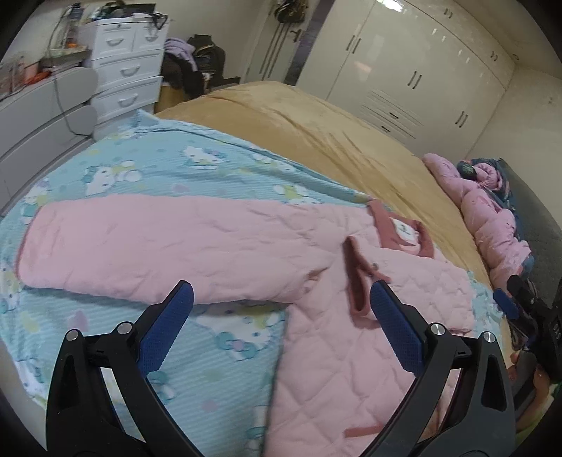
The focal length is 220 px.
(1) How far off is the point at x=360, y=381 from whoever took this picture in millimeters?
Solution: 213mm
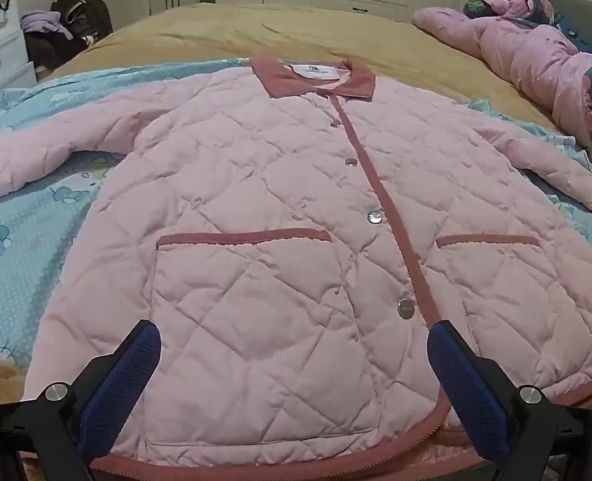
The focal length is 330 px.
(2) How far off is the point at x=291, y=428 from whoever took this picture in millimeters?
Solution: 172mm
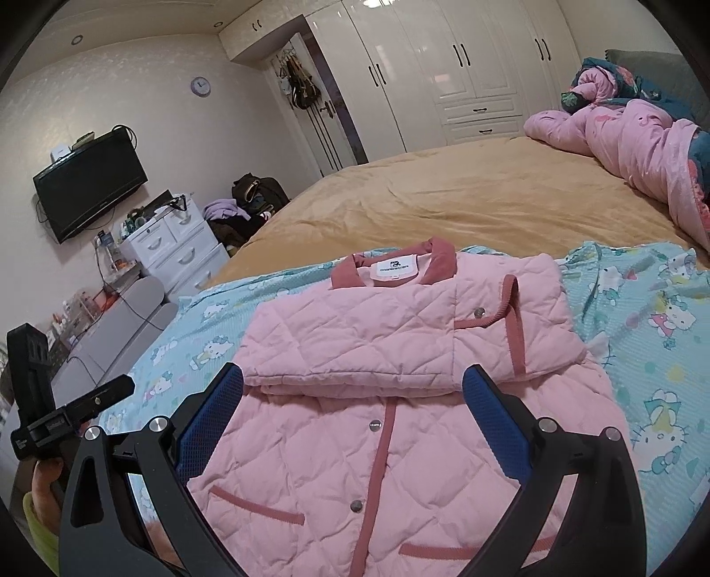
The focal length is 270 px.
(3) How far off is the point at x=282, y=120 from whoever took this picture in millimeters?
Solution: 2826mm
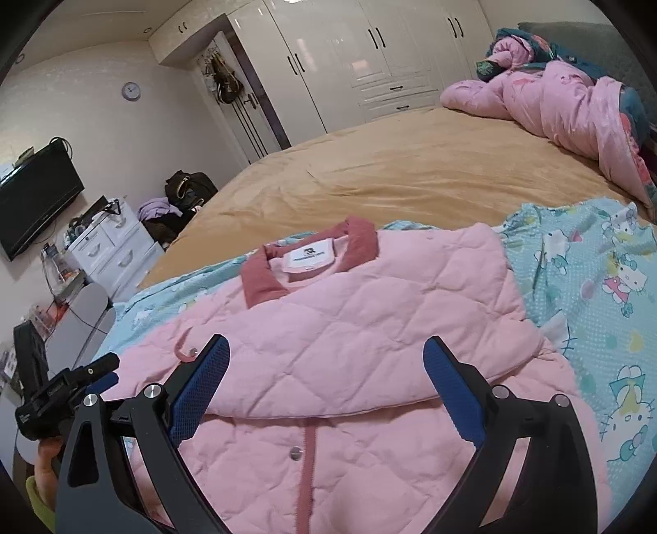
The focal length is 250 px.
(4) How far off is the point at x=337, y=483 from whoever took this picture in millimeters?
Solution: 159mm
